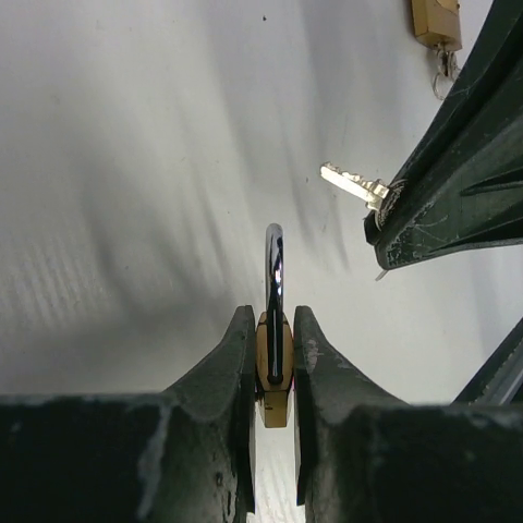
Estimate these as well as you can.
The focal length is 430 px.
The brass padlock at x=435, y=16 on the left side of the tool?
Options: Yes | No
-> No
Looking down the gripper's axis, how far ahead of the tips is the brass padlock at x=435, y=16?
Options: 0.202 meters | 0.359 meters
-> 0.202 meters
